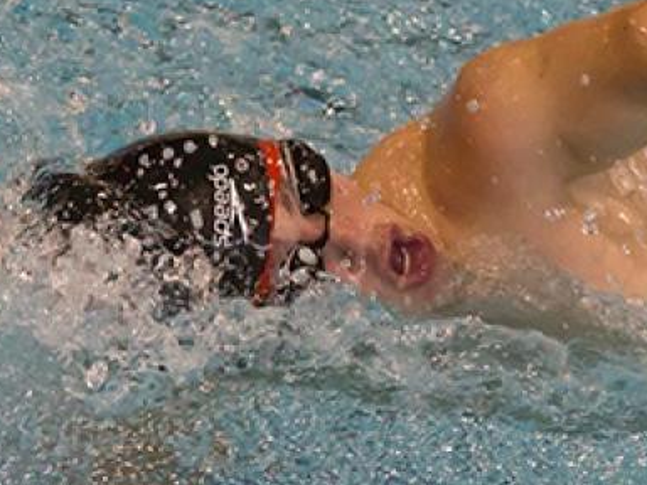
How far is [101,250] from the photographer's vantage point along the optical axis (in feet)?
15.5

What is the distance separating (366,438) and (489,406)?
0.47 feet

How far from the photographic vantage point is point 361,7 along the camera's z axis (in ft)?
22.6

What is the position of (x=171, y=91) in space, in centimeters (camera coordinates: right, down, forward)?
(-21, -21, 642)

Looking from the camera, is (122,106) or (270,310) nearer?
(270,310)

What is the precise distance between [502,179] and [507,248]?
97mm

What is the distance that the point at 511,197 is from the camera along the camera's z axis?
493cm

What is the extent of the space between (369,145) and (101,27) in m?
0.65

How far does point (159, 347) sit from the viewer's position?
5048 millimetres

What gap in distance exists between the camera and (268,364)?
203 inches

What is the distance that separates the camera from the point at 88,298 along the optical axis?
4.87m

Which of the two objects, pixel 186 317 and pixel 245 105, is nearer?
pixel 186 317

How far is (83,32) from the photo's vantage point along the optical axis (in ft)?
21.9

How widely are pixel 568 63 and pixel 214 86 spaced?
1.84m

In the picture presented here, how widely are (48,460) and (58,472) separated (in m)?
0.04

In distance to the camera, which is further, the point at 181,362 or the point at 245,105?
the point at 245,105

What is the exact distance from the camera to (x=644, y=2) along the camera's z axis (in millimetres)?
4498

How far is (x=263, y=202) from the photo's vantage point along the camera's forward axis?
4761mm

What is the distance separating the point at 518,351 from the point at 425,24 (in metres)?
1.76

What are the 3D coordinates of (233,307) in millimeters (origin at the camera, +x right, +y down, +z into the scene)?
(-96, 69, 4976)

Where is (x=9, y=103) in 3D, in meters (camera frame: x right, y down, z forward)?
(-0.41, -0.18, 6.18)
